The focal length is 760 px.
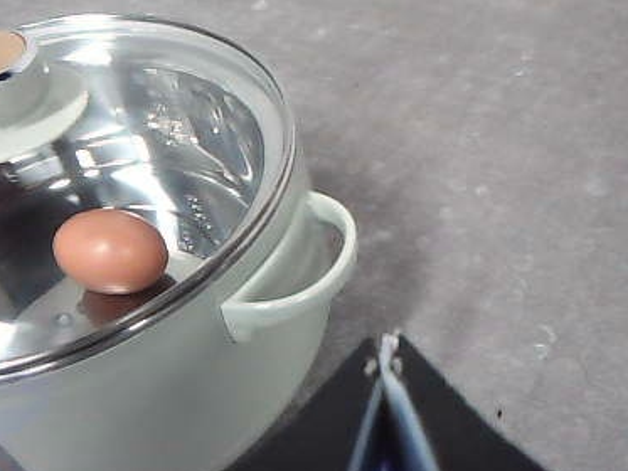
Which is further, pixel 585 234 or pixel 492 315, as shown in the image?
pixel 585 234

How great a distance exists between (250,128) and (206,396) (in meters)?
0.137

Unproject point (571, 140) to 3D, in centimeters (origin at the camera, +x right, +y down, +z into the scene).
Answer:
(18.1, -6.7, 51.8)

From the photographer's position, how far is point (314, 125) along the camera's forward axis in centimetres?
56.9

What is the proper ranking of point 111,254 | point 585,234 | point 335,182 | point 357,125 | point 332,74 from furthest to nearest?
point 332,74 → point 357,125 → point 335,182 → point 585,234 → point 111,254

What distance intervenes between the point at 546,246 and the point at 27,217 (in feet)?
0.985

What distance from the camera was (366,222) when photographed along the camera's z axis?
19.34 inches

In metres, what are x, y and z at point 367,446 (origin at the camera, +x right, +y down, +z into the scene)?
(0.008, 0.029, 0.106)

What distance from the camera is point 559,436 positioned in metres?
0.370

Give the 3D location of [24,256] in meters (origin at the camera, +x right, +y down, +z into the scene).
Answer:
(-0.159, 0.011, 0.439)

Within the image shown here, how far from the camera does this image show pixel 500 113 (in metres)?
0.549

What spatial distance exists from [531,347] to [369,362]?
315mm

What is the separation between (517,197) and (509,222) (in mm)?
24

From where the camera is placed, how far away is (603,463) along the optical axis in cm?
35.8

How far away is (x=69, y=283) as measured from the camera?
1.459ft

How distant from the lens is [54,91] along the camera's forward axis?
13.02 inches

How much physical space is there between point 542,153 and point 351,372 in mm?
435

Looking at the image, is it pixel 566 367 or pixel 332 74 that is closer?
pixel 566 367

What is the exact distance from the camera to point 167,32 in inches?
16.06

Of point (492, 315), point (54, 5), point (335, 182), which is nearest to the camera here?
point (492, 315)

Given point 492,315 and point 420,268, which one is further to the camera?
point 420,268

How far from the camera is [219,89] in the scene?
404 millimetres

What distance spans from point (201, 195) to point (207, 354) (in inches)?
5.95
